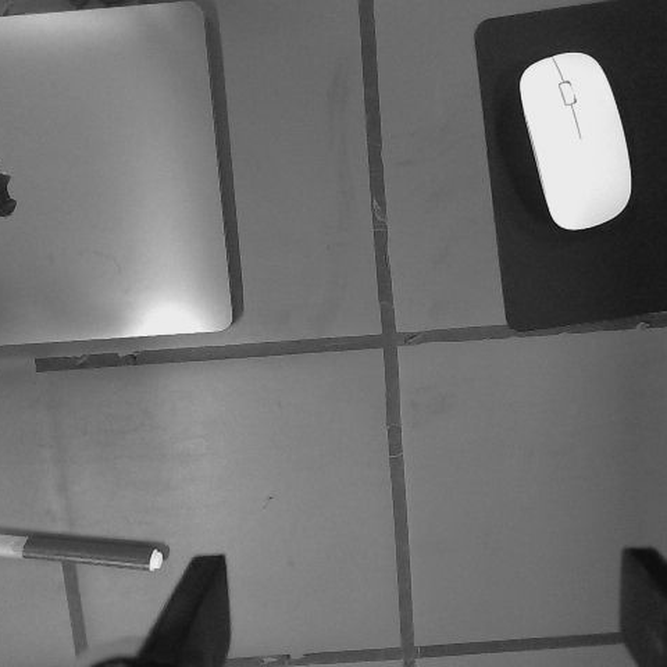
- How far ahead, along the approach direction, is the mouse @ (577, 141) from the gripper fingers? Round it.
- 10 inches
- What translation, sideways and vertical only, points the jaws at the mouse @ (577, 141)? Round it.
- 5 inches right / 6 inches up
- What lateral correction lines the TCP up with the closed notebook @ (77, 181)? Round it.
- 8 inches left
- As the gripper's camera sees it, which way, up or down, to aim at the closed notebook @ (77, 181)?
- up
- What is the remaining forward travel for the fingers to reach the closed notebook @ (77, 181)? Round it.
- 11 inches
